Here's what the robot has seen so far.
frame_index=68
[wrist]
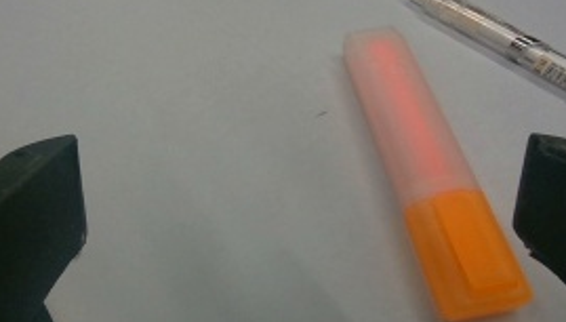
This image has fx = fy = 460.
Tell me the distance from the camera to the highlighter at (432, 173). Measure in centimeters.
approximately 15.8 cm
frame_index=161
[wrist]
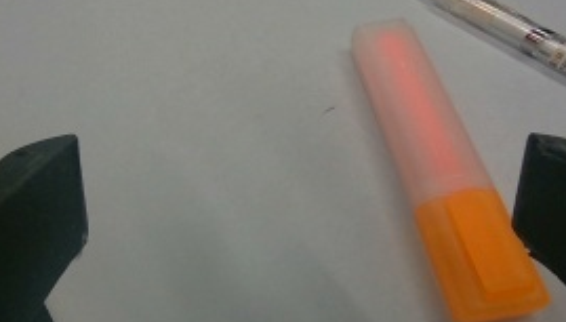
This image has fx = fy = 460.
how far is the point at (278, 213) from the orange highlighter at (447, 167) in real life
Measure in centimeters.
approximately 5.8 cm
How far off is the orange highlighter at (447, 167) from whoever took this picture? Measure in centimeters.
approximately 15.3 cm
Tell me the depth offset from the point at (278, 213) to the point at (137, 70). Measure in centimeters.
approximately 3.2 cm
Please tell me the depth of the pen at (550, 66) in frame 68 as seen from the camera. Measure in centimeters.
approximately 19.2 cm
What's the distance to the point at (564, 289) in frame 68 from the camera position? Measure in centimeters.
approximately 15.4 cm
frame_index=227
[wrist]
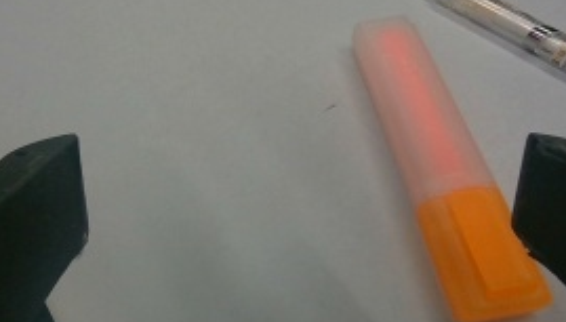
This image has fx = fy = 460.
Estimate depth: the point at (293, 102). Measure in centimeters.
approximately 18.3 cm
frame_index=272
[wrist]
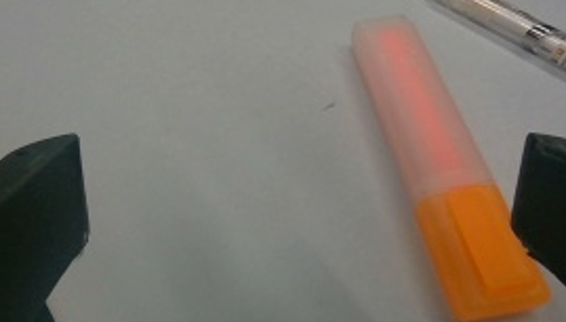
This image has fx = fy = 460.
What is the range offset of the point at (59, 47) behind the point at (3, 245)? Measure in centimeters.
approximately 13.6 cm
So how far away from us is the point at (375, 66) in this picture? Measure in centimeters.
approximately 17.7 cm
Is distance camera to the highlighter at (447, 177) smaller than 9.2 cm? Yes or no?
no
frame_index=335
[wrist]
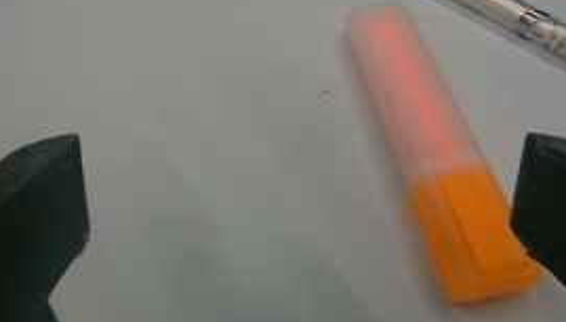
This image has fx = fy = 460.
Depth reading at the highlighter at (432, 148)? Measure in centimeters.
approximately 15.4 cm
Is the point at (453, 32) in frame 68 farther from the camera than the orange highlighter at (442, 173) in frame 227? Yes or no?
yes
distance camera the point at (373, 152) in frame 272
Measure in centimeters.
approximately 17.2 cm
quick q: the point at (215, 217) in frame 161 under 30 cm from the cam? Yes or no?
yes
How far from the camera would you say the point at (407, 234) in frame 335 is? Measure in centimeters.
approximately 15.5 cm
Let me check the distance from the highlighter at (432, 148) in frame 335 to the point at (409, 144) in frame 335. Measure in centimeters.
approximately 0.8 cm
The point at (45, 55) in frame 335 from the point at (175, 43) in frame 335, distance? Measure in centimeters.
approximately 5.8 cm
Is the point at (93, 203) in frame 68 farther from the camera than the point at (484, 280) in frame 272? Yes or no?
yes
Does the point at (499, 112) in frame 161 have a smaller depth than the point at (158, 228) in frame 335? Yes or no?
no
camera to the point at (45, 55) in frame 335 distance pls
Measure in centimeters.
approximately 19.1 cm
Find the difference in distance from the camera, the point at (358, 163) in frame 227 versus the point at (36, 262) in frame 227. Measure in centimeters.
approximately 9.6 cm
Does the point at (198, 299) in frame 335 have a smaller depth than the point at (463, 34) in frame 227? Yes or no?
yes
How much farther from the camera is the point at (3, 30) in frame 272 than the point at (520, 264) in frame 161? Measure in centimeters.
7.0 cm
